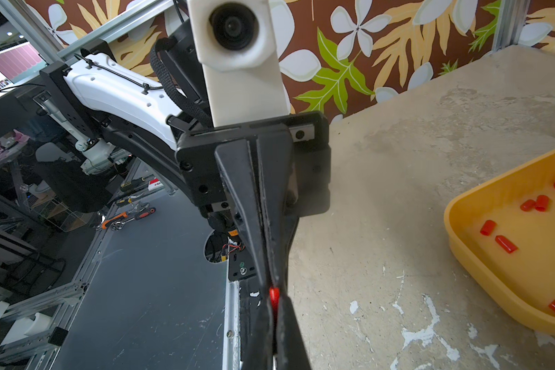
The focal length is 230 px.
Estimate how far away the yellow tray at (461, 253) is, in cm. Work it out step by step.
Actual size ≈ 19.3 cm
Edges: (524, 164), (524, 325)
Size in the image = 325 − 164 = 161 px
Distance from the camera = focal length × actual size / size in the image = 230 × 19.3 / 161 = 27.6 cm
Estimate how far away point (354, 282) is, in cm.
37.1
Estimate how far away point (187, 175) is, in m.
0.152
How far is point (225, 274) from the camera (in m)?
0.473
